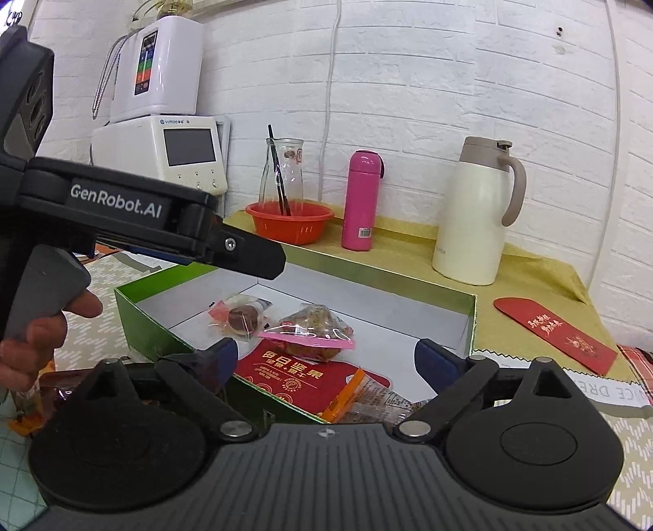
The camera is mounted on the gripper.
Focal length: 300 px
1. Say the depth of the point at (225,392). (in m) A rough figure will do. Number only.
0.16
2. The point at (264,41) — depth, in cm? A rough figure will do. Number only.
63
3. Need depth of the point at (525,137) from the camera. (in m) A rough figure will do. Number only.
0.48
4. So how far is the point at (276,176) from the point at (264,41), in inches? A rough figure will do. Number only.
17
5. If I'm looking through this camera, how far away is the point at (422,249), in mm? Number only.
613
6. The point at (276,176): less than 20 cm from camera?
No.
